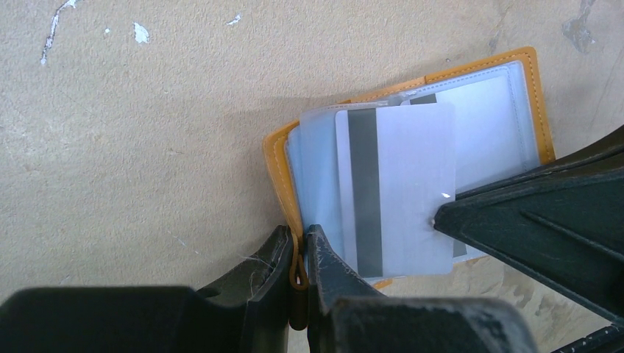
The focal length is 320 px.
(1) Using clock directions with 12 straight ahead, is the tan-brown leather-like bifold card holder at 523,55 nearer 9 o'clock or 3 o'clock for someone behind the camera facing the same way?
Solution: 3 o'clock
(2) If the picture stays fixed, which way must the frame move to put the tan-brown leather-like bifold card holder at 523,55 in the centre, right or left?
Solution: right
